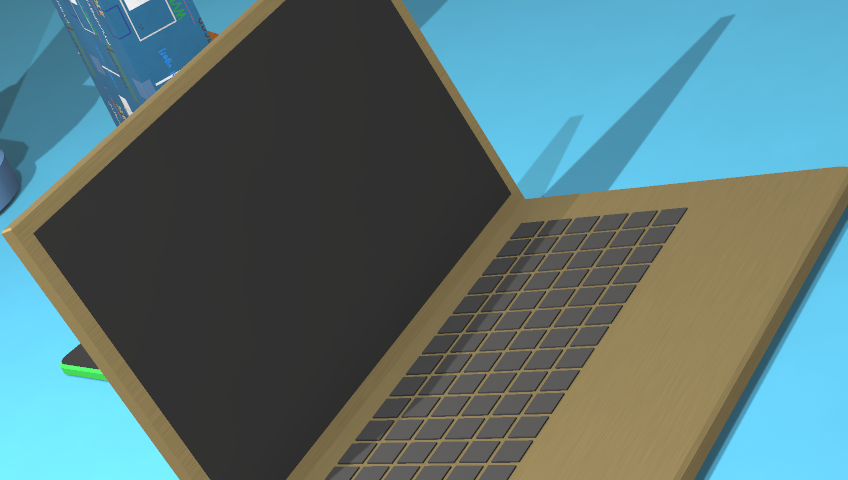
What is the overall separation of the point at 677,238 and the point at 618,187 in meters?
0.12

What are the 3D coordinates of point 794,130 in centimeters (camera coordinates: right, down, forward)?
(21.9, -6.5, 114.6)

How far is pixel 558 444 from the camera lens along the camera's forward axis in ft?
3.05

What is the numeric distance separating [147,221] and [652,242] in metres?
0.28

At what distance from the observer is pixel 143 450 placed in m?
1.12

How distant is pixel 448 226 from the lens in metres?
1.12

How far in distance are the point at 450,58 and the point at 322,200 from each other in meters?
0.45

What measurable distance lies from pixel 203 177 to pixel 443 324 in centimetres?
17.1

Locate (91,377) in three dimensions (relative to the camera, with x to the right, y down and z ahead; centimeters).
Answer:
(-21.0, 8.7, 122.5)

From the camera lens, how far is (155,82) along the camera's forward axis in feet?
4.43

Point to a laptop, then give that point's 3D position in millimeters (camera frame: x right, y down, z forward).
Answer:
(402,274), at (-12, 19, 1084)

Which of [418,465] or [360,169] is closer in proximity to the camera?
[418,465]

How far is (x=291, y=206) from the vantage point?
1.03m

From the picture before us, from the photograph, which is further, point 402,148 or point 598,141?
point 598,141

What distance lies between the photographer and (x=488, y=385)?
3.285 feet

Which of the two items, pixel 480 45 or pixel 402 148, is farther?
pixel 480 45

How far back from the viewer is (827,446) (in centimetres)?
86.5

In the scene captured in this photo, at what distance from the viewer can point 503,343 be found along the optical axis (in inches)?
40.68
